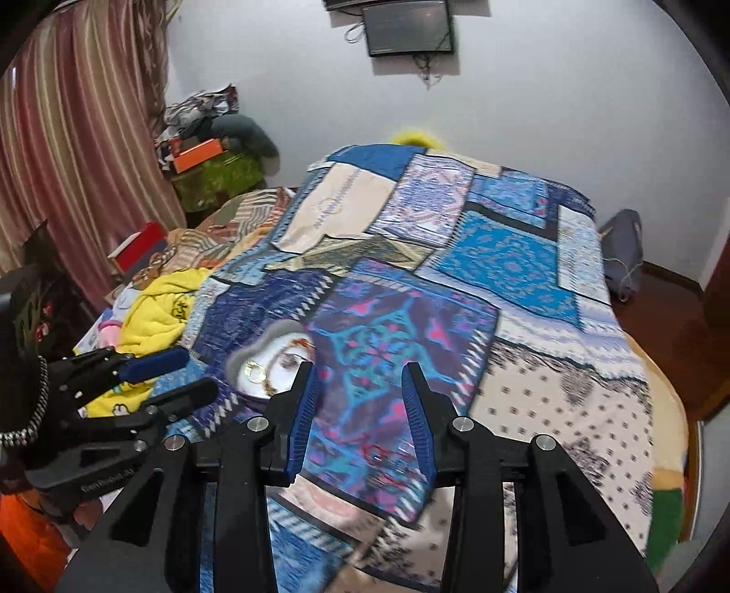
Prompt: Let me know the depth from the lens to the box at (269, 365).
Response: The depth is 10.6 in.

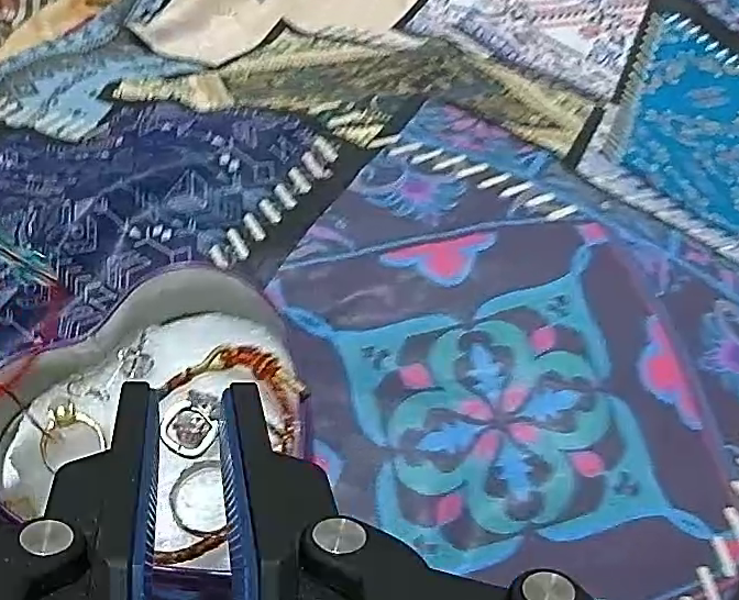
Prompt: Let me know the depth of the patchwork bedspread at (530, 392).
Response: The depth is 8.2 in.

